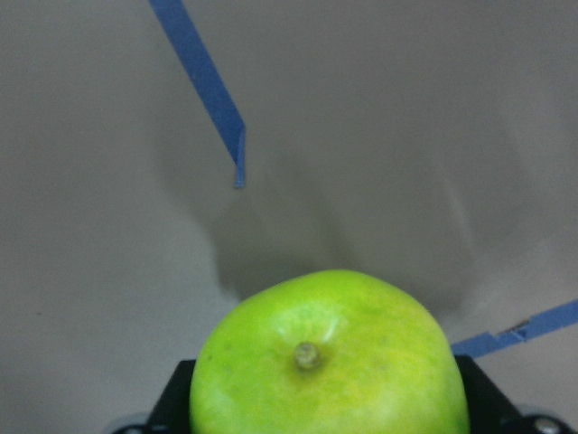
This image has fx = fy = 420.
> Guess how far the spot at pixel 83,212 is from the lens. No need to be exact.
164 mm
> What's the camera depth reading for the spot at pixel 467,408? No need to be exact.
124 mm
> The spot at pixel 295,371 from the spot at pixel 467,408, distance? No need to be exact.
53 mm
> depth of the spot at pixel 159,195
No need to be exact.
159 mm
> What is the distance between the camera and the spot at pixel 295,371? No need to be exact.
118 mm
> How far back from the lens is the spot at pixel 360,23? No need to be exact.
135 mm
